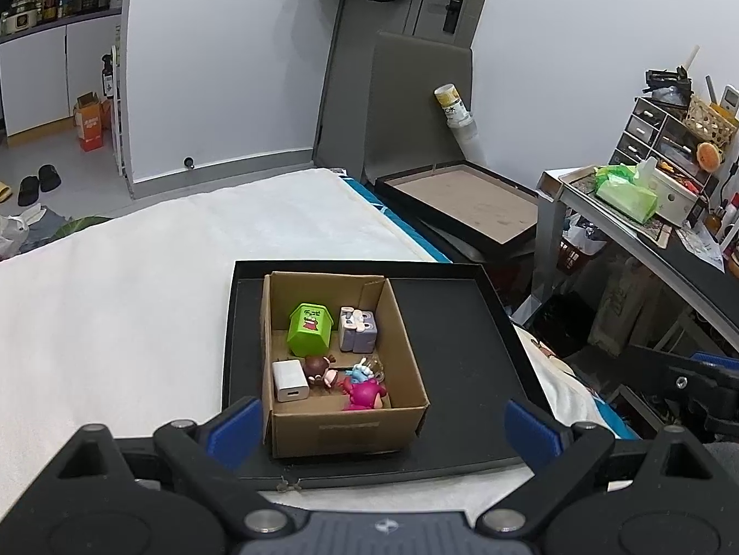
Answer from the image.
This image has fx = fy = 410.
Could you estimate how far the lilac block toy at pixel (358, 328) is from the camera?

52.2 cm or so.

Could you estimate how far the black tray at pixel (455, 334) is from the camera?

62.2 cm or so.

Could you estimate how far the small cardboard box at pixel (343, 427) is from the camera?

38.2 cm or so.

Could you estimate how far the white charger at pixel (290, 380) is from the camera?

46.0 cm or so.

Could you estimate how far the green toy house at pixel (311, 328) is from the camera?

49.4 cm or so.

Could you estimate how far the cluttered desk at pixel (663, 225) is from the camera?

58.6 cm or so.

